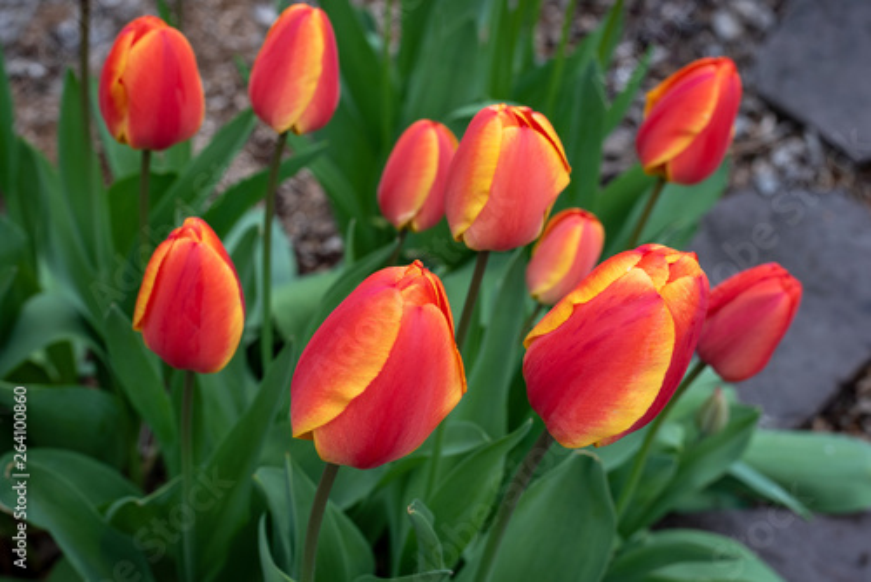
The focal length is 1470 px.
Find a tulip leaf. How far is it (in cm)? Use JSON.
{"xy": [497, 352], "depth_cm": 66.3}
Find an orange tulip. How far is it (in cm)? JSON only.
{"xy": [378, 370], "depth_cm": 44.0}
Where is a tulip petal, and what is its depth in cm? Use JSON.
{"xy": [601, 363], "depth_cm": 45.5}
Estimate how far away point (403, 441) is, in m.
0.460
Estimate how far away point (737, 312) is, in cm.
55.9
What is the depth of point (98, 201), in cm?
75.6
